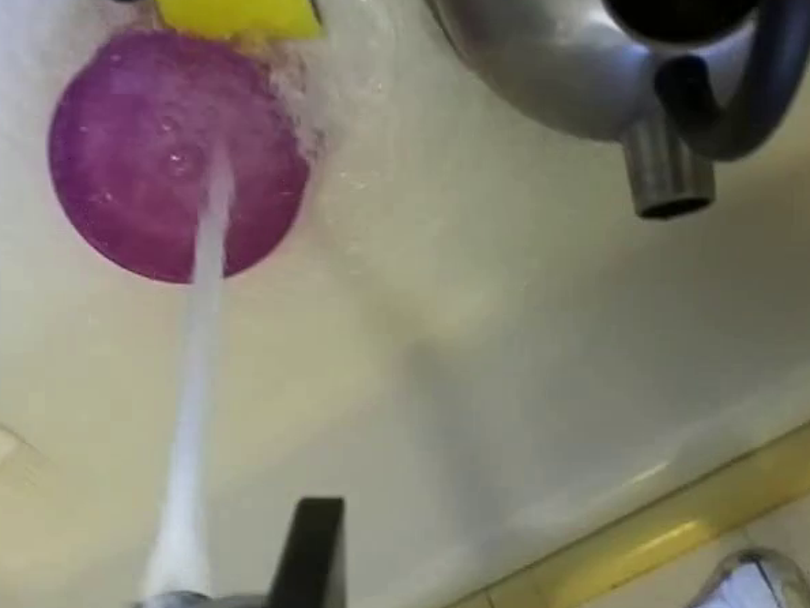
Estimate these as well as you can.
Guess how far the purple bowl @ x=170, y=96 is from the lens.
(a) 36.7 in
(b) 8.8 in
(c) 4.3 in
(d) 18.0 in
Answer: d
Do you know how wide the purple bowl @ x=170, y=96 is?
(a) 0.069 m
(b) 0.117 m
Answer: b
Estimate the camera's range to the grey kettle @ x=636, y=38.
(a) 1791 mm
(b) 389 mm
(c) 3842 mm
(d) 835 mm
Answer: b
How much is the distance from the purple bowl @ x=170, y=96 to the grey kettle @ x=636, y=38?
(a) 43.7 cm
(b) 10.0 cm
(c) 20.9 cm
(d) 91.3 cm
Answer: c
